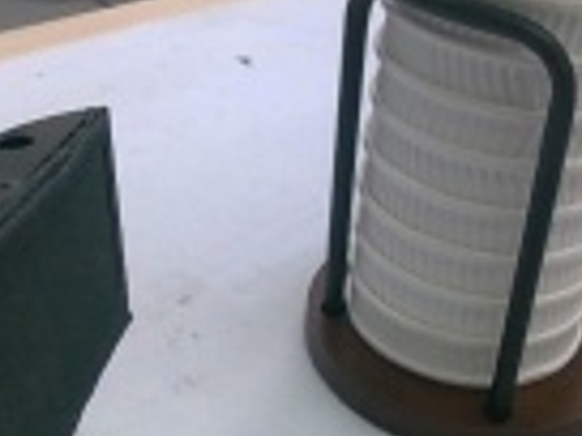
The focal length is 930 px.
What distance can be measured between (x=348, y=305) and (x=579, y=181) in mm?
90

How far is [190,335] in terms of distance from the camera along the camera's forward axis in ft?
1.006

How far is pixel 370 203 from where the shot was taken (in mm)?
271

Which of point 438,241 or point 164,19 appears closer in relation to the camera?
point 438,241

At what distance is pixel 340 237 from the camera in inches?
11.29

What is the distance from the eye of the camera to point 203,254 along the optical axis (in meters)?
0.347

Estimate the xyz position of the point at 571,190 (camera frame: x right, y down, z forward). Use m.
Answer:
(0.075, -0.007, 0.242)

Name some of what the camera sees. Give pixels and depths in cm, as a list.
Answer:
- holder [502,198]: 24.1 cm

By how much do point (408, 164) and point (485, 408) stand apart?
2.93 inches

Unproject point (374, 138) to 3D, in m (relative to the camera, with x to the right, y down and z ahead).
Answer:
(0.024, -0.023, 0.263)

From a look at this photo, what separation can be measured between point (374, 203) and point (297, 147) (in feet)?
0.511

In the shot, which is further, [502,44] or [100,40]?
[100,40]

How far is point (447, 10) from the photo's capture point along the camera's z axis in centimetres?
21.9

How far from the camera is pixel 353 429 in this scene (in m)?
0.275

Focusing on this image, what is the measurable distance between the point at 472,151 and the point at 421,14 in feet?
0.123

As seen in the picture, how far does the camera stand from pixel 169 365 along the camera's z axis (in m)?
0.294

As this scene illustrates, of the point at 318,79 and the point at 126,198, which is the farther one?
the point at 318,79

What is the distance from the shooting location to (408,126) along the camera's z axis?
9.75 inches
